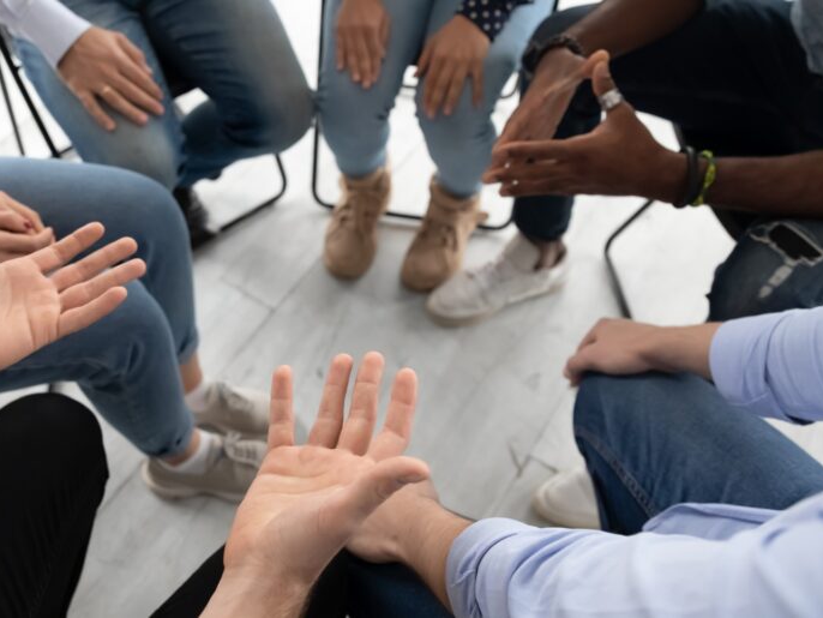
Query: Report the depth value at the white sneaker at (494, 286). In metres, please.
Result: 1.27
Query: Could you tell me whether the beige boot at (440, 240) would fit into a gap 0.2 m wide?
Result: yes
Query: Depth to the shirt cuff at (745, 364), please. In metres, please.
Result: 0.75
